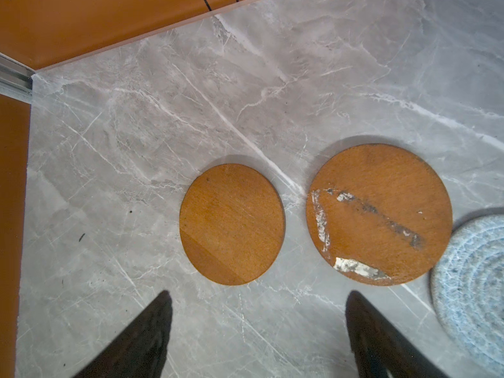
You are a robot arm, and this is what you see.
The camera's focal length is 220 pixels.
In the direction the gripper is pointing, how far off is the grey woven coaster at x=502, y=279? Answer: 0.050 m
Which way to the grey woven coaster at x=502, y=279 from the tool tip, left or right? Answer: right
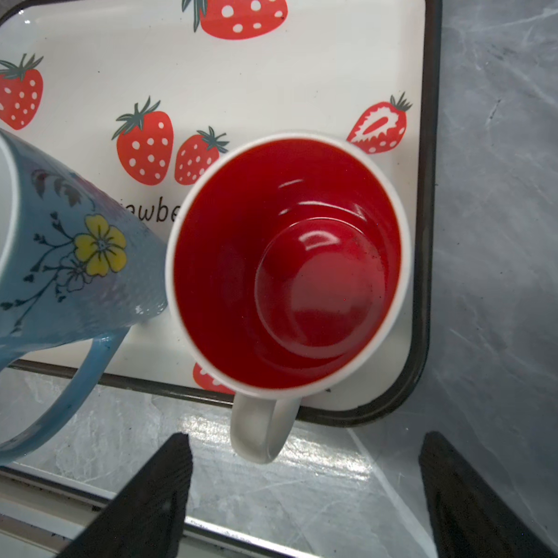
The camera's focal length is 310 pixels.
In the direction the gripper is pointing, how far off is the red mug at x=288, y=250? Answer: 0.097 m
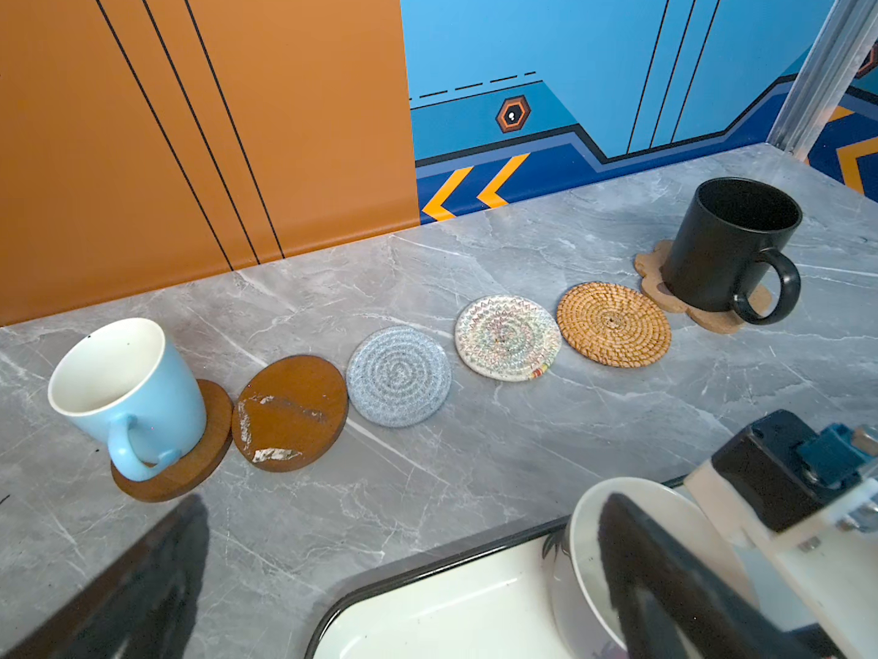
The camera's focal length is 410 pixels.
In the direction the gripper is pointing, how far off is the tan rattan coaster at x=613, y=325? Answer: 0.296 m
